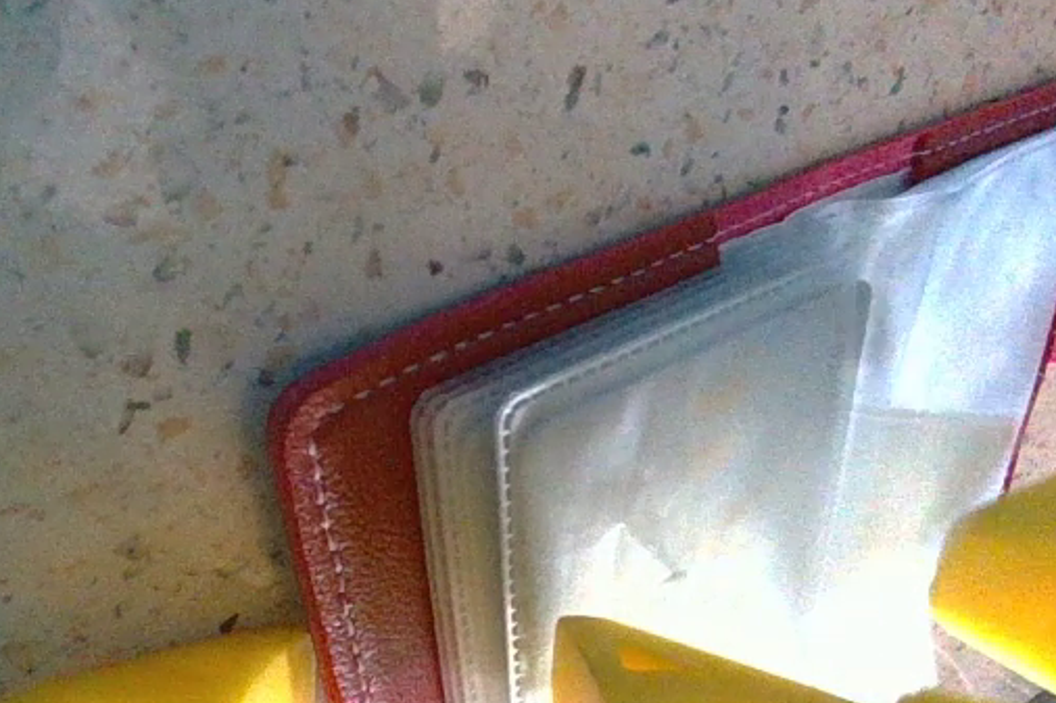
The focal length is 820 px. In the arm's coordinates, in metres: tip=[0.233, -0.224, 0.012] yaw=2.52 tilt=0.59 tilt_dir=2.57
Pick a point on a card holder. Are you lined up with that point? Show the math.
Card holder: at (349, 547)
Spot straight below the gripper: (420, 653)
Offset right in the picture ≈ -0.008 m
Offset up in the picture ≈ 0.018 m
Picture right, in the arm's axes = (cos(yaw), sin(yaw)) = (cos(2.52), sin(2.52)) = (-0.813, 0.582)
Picture up, in the arm's axes = (-sin(yaw), cos(yaw)) = (-0.582, -0.813)
Move = offset right × picture right + offset up × picture up = -0.008 × (-0.813, 0.582) + 0.018 × (-0.582, -0.813) = (-0.004, -0.019) m
Target = tip + move = (0.233, -0.224) + (-0.004, -0.019) = (0.229, -0.243) m
Length of the move = √((-0.004)² + (-0.019)²) = 0.019 m
Lined up (within 0.02 m)? 0.019 < 0.02, so yes
